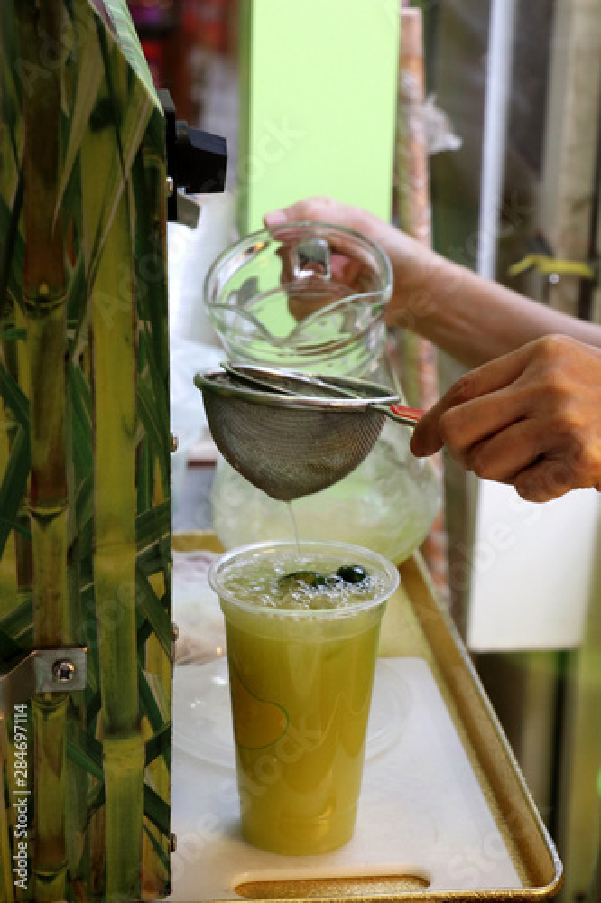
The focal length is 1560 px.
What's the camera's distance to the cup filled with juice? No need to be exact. 761 mm
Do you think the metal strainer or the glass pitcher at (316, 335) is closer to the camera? the metal strainer
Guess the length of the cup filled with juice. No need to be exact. 154 mm
